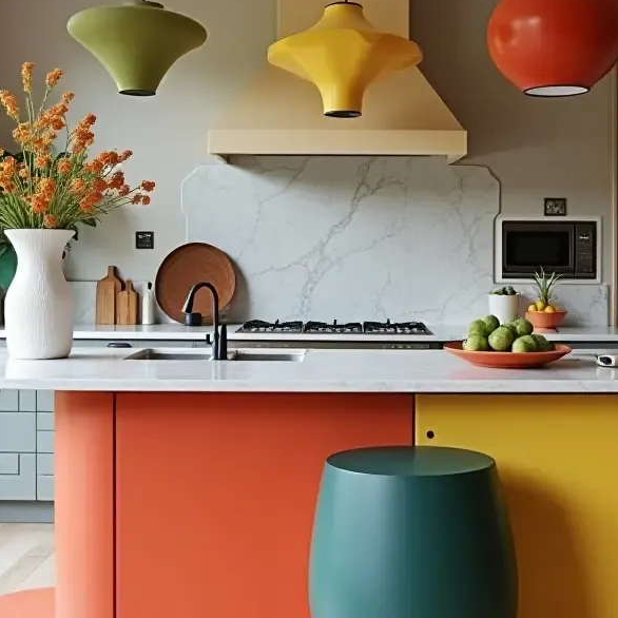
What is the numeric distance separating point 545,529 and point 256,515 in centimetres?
76

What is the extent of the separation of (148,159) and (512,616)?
3057 mm

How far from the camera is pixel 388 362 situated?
9.69ft

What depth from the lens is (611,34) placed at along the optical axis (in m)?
2.71

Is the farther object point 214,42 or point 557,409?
point 214,42

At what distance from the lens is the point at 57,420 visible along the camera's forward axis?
112 inches

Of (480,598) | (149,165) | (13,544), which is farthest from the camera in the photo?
(149,165)

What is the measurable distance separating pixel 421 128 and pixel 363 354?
4.91ft

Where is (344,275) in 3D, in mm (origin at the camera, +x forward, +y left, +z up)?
(4835, -164, 154)

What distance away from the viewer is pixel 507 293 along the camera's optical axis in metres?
4.47

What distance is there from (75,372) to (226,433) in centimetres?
42

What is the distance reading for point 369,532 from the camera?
237 centimetres

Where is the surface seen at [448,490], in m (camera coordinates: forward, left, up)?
(2.36, -0.32, -0.41)

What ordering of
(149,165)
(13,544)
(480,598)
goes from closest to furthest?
1. (480,598)
2. (13,544)
3. (149,165)

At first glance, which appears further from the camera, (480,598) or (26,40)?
(26,40)

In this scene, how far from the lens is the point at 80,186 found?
3.04m

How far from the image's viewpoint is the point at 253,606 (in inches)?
109

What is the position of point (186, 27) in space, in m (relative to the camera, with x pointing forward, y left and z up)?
(3.11, 0.37, 0.84)

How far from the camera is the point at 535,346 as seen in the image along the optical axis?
2814 millimetres

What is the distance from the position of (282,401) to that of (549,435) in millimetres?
707

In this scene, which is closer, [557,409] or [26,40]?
[557,409]

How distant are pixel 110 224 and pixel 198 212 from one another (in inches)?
16.4

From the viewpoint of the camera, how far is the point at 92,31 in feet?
9.96
